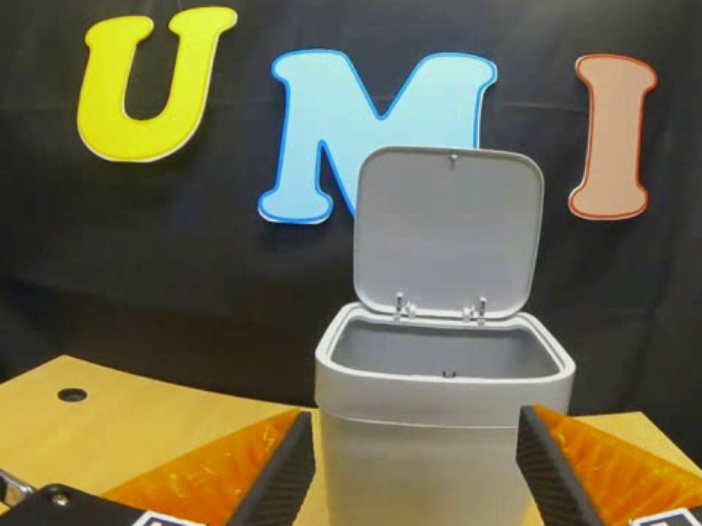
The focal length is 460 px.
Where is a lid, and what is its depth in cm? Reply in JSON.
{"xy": [446, 229], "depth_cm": 47.5}
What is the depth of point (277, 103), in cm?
66.8
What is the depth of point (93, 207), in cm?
66.9
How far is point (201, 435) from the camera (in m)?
0.571
